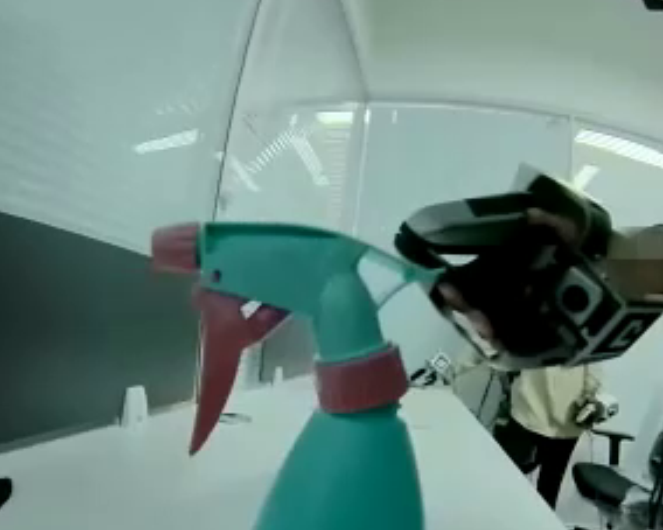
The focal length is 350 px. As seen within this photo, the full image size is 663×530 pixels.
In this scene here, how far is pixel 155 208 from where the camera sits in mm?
557

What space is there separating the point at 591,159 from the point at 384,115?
48.31 inches

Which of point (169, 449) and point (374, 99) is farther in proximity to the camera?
point (374, 99)

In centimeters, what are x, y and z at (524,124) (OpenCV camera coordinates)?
(109.0, -87.7, 199.7)

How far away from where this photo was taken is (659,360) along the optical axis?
1538 mm

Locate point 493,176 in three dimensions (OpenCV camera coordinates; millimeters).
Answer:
(888, -533, 1964)

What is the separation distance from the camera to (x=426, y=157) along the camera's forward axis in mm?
2066

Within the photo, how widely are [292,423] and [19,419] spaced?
418mm

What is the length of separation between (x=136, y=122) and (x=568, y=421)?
1693 millimetres

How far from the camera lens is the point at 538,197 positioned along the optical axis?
230mm

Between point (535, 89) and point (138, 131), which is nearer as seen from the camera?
point (138, 131)

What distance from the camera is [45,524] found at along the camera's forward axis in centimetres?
16.5

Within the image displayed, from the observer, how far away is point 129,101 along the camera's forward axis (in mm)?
497

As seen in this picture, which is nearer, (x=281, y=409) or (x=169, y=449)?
(x=169, y=449)

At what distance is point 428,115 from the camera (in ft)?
6.997

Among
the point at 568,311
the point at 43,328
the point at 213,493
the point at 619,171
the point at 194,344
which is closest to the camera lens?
the point at 568,311

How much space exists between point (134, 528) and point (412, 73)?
7.698 feet

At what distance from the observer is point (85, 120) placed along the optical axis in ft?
1.398

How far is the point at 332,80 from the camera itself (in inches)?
59.00

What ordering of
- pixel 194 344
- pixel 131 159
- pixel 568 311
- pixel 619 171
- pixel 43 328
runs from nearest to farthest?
pixel 568 311
pixel 43 328
pixel 131 159
pixel 194 344
pixel 619 171

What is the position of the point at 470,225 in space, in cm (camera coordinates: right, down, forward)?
(8.1, -2.6, 20.8)

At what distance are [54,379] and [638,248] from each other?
55.7 cm

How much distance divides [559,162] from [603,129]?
1.352 feet
